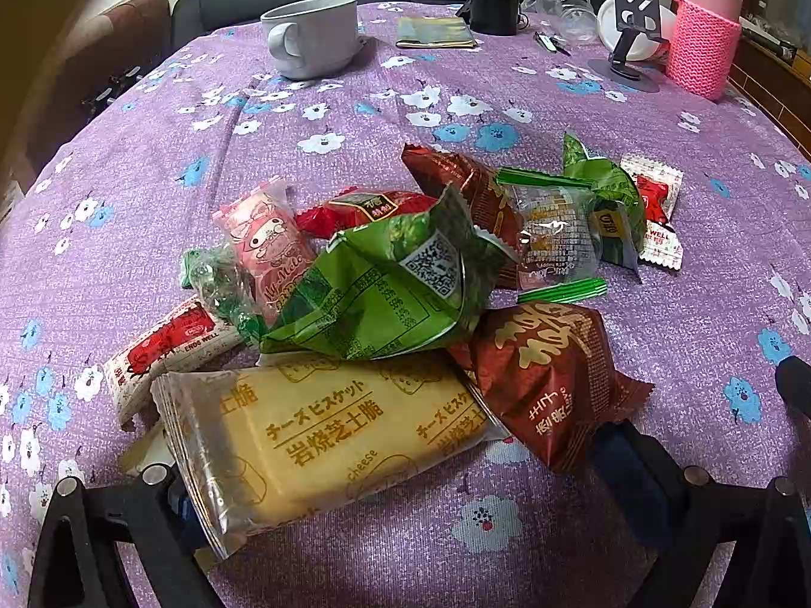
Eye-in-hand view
Planning a pinch grasp on the green packet: how wide is it? Answer: 3.1 centimeters.
Depth-wise, the green packet or the mug: which comes first? Answer: The green packet.
How long is the green packet? Answer: 6.5 centimeters.
What depth would a depth sensor at the camera report for the cheese biscuit pack? Answer: 7.7 centimeters.
